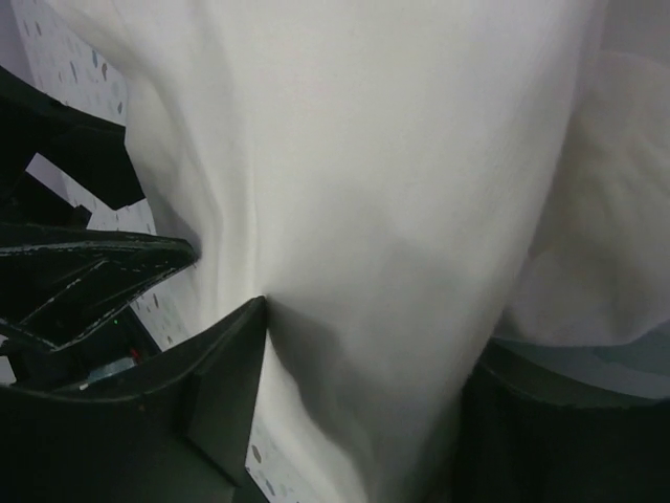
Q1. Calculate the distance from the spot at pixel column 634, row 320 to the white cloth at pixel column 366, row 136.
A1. Approximately 7.8 cm

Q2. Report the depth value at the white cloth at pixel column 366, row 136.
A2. Approximately 9.6 cm

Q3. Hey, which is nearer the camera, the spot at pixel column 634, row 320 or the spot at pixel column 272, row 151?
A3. The spot at pixel column 634, row 320

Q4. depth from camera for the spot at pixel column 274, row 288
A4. Approximately 14.2 cm

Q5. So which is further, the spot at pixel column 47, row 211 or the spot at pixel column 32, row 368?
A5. The spot at pixel column 32, row 368

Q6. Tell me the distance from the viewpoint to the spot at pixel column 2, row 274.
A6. Approximately 17.1 cm

